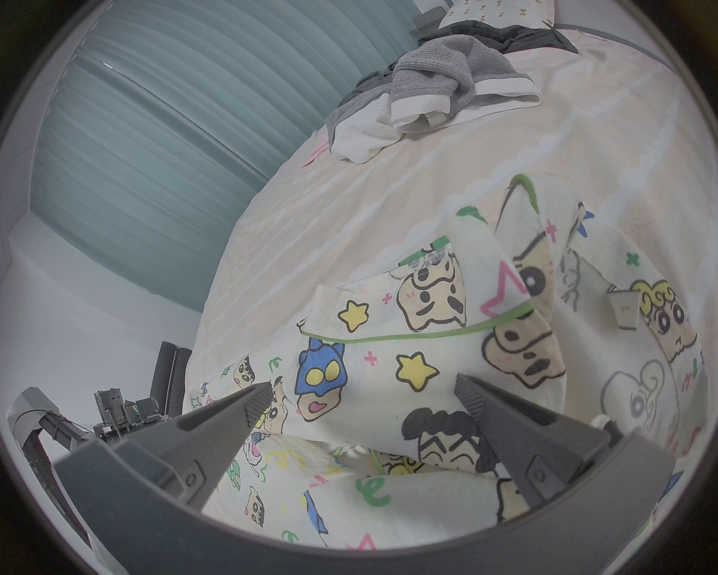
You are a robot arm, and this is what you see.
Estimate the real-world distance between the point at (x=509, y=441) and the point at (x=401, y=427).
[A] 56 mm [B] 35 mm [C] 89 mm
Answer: [A]
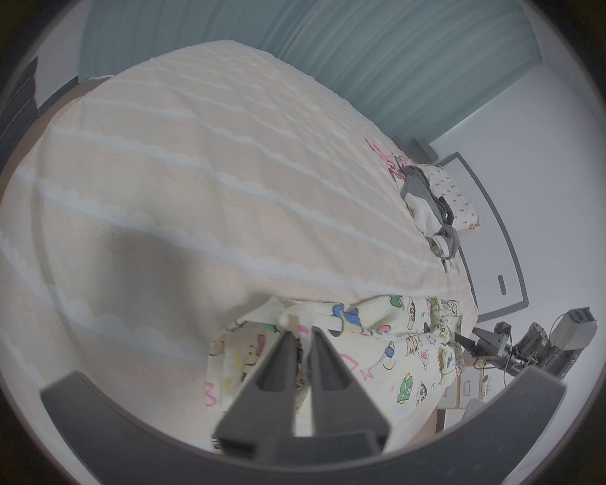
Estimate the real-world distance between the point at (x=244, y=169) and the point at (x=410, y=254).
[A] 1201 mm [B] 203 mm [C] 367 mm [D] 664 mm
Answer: [C]
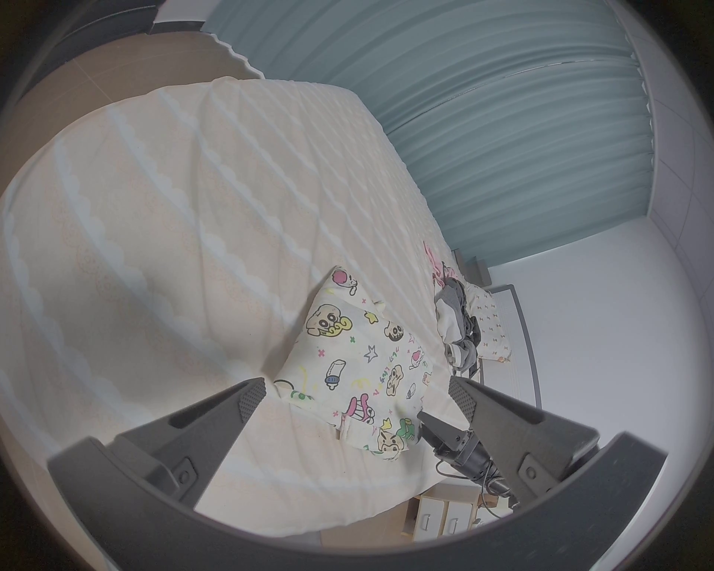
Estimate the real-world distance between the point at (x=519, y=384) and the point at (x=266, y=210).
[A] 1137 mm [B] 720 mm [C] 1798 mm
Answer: [C]
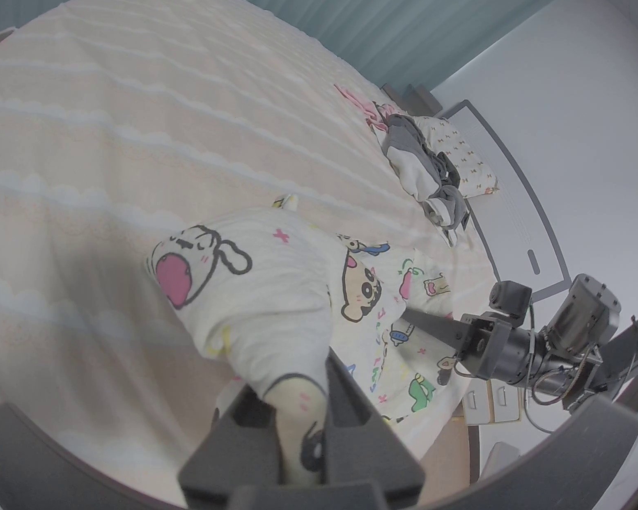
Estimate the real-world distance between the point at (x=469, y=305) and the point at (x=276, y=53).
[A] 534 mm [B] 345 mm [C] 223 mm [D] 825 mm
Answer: [D]
